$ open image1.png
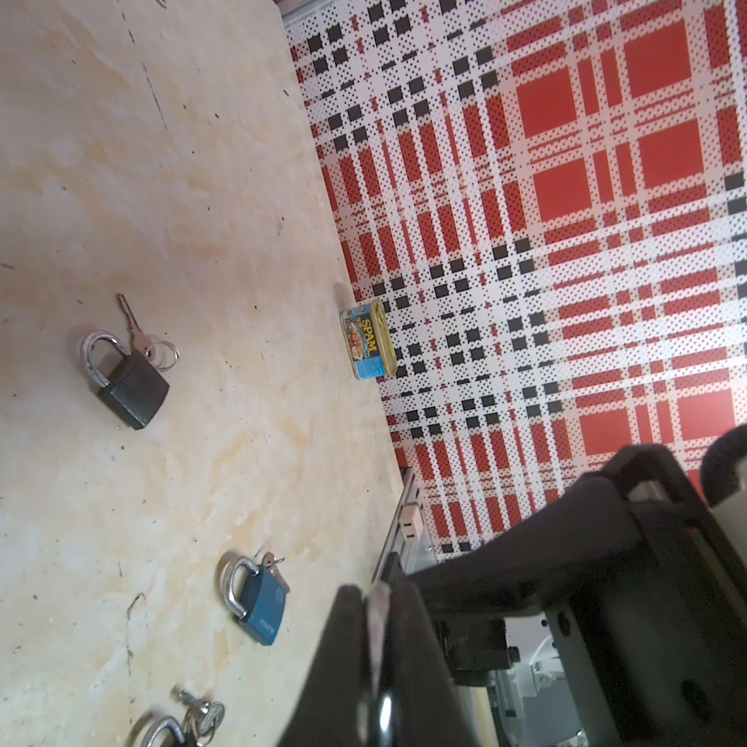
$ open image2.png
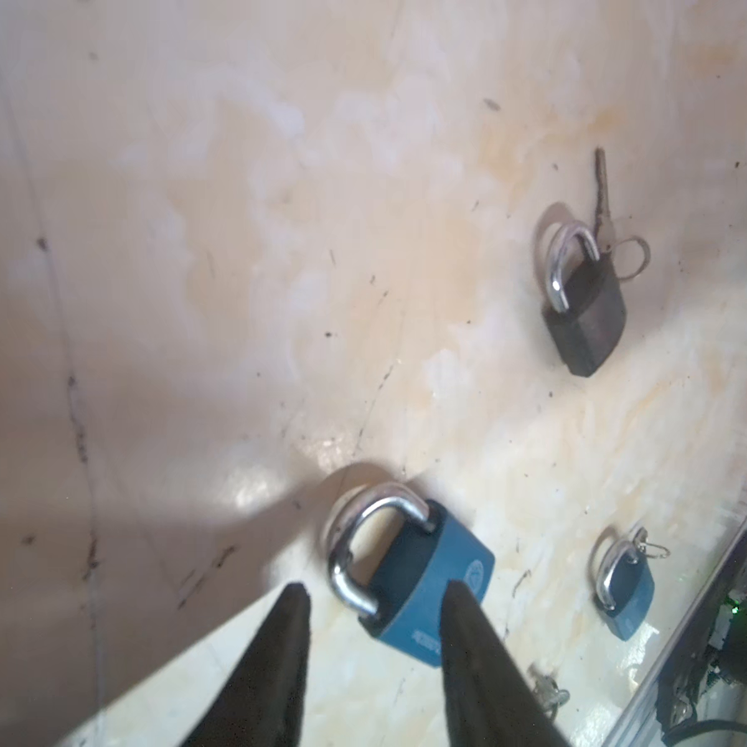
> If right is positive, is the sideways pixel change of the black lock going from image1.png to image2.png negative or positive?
positive
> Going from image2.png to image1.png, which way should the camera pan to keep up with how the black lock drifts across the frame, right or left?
left
